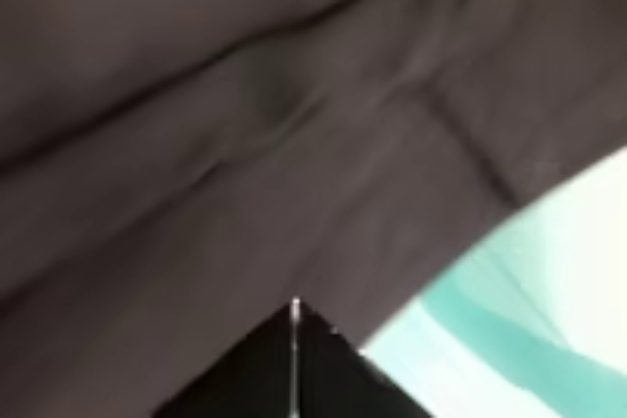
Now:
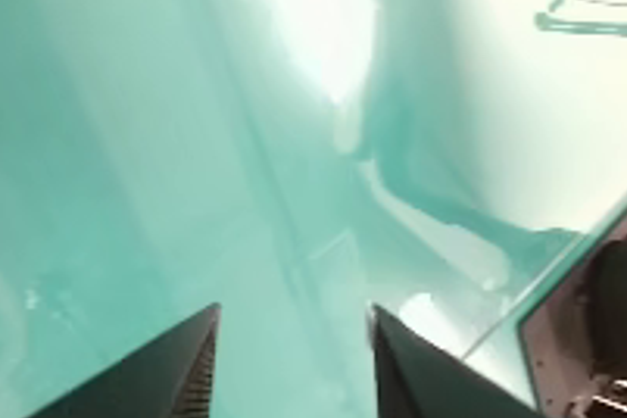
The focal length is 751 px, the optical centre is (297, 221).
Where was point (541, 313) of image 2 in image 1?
out of view
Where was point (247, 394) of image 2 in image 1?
out of view
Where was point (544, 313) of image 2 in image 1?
out of view
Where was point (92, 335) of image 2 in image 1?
out of view
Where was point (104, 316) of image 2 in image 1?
out of view
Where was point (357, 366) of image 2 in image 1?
out of view
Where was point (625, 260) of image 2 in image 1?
out of view
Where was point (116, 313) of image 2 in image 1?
out of view
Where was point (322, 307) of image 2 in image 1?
out of view
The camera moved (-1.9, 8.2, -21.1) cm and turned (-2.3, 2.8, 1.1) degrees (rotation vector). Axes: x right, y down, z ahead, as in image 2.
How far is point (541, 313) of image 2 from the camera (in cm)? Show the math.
Same point in image 1: out of view, so can't triangulate
Estimated depth ≈ 66.6 cm
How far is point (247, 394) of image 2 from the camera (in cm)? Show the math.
Same point in image 1: out of view, so can't triangulate
Estimated depth ≈ 45.8 cm
